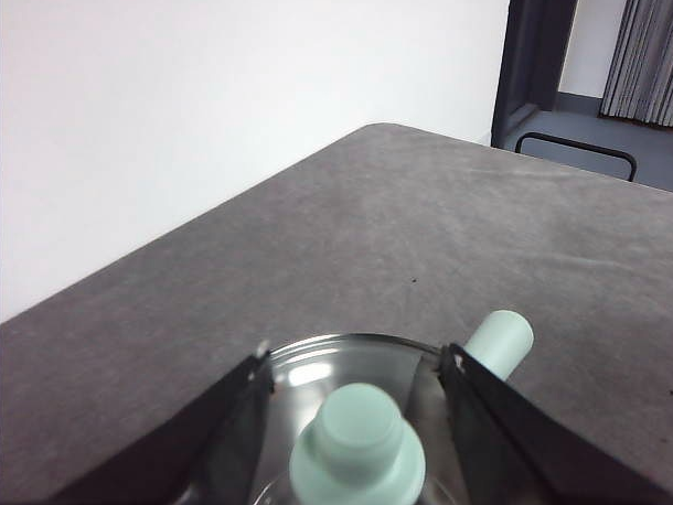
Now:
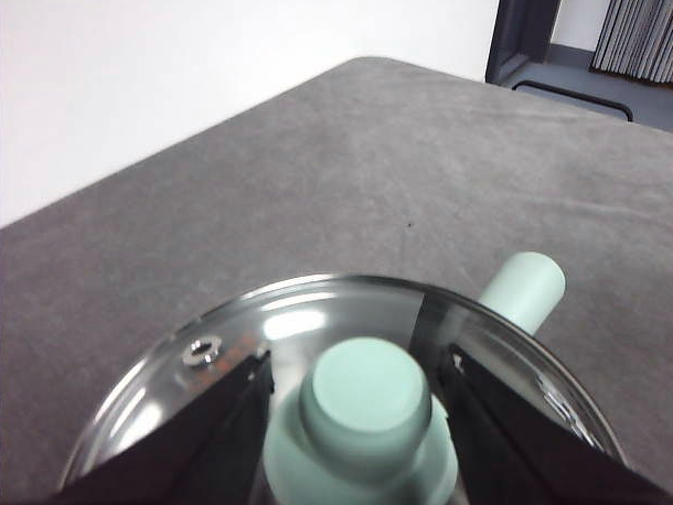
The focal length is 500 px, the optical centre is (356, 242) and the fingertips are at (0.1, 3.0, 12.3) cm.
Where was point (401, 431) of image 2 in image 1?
[383, 447]
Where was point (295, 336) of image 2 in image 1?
[313, 386]
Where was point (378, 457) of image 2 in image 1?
[367, 464]
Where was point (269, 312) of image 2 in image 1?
[293, 364]
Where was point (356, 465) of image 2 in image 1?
[352, 471]
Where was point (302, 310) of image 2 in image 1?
[318, 362]
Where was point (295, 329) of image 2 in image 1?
[313, 380]
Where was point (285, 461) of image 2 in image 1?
[305, 472]
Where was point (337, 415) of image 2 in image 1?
[338, 436]
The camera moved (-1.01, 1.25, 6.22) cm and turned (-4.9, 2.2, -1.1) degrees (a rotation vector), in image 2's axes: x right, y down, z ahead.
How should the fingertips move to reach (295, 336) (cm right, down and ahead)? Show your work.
Match in image 1: (313, 386)
Lens distortion: small
Without the rotation = (313, 386) rotated by (4.9, -2.2, 1.1) degrees = (292, 340)
Disparity in y = 340 - 336 = 4 px, too small to triangulate
Depth by eye ≈ 18.8 cm
Right of the camera = (x - centre x) · depth / focal length = (295 - 356) · 18.8 / 500 = -2.3 cm
Down from the camera = (y - centre y) · depth / focal length = (336 - 242) · 18.8 / 500 = 3.5 cm
From the fingertips = (right, down, depth) - fingertips = (-2.3, 3.5, 18.8) - (0.1, 3.0, 12.3) = (-2.4, 0.5, 6.5) cm
Is that point where the fingertips would close? no
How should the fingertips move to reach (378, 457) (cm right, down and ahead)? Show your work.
Match in image 1: (367, 464)
Lens distortion: small
Without the rotation = (367, 464) rotated by (4.9, -2.2, 1.1) degrees = (344, 415)
Disparity in y = 415 - 457 = -42 px
Pixels from centre = 415 - 242 = 173 px
Depth = (focal length · move down - pixels from centre · move ahead) / disparity = (500 · 1.25 - 173 · 6.22) / (-42) = (625 - 1076.06) / (-42) = -451.06 / (-42) = 10.7 cm
Right of the camera = (x - centre x) · depth / focal length = (378 - 356) · 10.7 / 500 = 0.5 cm
Down from the camera = (y - centre y) · depth / focal length = (457 - 242) · 10.7 / 500 = 4.6 cm
From the fingertips = (right, down, depth) - fingertips = (0.5, 4.6, 10.7) - (0.1, 3.0, 12.3) = (0.4, 1.6, -1.6) cm
Is that point where the fingertips would close? maybe
